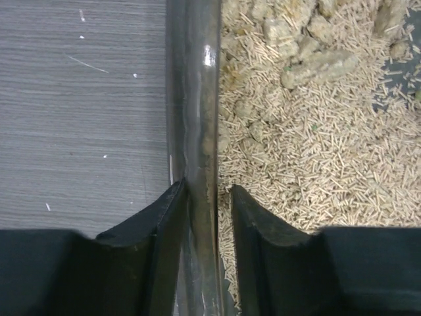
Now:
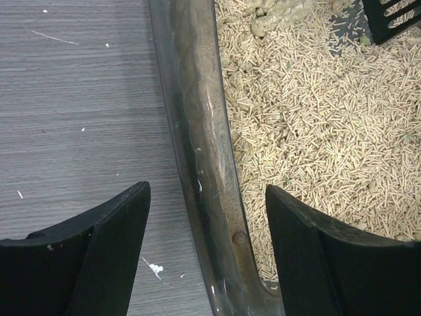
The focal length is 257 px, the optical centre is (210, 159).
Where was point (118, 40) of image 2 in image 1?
[146, 71]
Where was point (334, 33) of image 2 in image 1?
[384, 85]
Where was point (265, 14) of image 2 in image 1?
[300, 62]
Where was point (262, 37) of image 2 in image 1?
[291, 90]
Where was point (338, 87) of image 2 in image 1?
[372, 152]
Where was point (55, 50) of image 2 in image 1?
[87, 77]
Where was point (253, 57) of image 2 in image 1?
[277, 112]
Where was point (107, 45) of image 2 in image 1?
[135, 75]
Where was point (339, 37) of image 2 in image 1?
[389, 89]
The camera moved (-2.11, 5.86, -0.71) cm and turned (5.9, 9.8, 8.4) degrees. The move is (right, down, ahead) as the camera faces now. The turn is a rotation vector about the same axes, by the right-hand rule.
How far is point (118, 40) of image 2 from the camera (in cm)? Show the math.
Match in image 1: (146, 71)
Lens distortion: small
Corrected for the turn = (146, 71) rotated by (-5.9, -9.8, -8.4) degrees = (88, 109)
Disparity in y = 109 − 40 = 69 px
Pixels from centre = 109 − 159 = -50 px
Depth = (focal length × move down − pixels from centre × move ahead) ÷ disparity = (257 × 5.86 − (-50) × (-0.71)) ÷ 69 = (1506.02 − 35.5) ÷ 69 = 1470.52 ÷ 69 = 21.3 cm
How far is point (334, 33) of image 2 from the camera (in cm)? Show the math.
Match in image 1: (384, 85)
Lens distortion: small
Corrected for the turn = (384, 85) rotated by (-5.9, -9.8, -8.4) degrees = (314, 99)
Disparity in y = 99 − 33 = 66 px
Pixels from centre = 99 − 159 = -60 px
Depth = (focal length × move down − pixels from centre × move ahead) ÷ disparity = (257 × 5.86 − (-60) × (-0.71)) ÷ 66 = (1506.02 − 42.6) ÷ 66 = 1463.42 ÷ 66 = 22.2 cm
